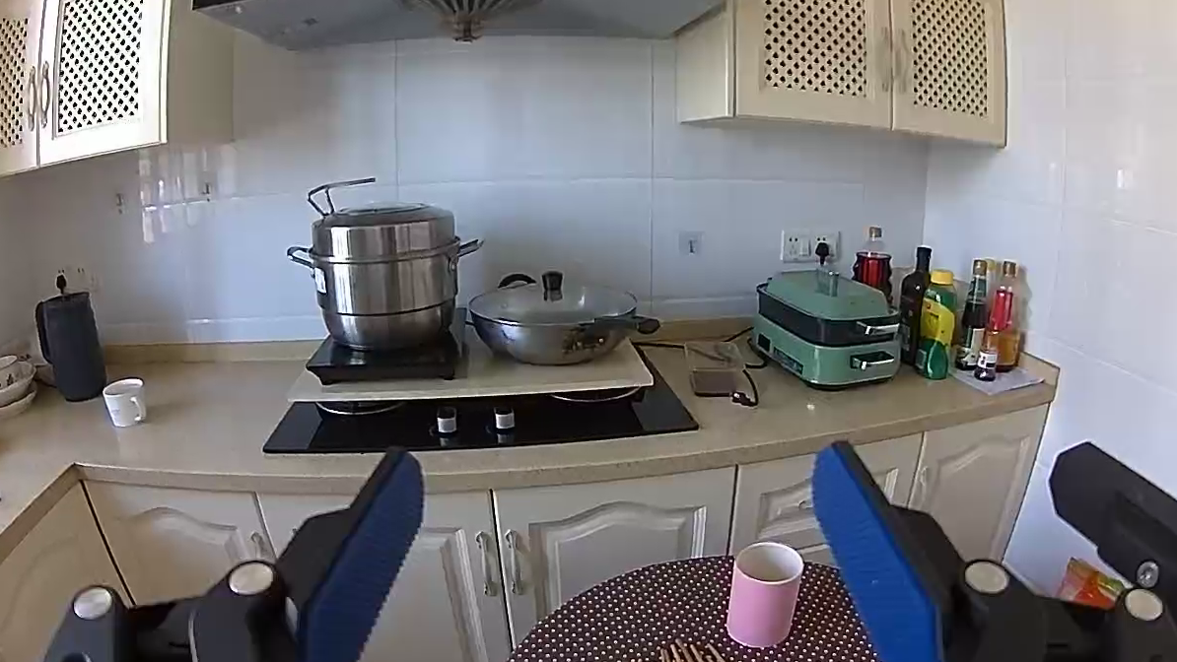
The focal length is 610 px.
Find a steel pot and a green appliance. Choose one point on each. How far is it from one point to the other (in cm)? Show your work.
Steel pot: pixel (552, 322), depth ≈ 104.0 cm
Green appliance: pixel (820, 326), depth ≈ 112.7 cm
Gap across the image ≈ 50.5 cm
Depth gap = 112.7 − 104.0 = 8.7 cm
Total distance = √(gap across the image² + depth gap²) = √(50.5² + 8.7²) = 51.2 cm
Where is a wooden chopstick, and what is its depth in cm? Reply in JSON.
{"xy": [640, 655], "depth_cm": 61.7}
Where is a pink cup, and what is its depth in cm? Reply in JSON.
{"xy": [766, 575], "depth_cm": 65.6}
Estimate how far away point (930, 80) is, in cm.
115.3
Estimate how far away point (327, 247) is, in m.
0.96
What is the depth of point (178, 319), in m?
1.27
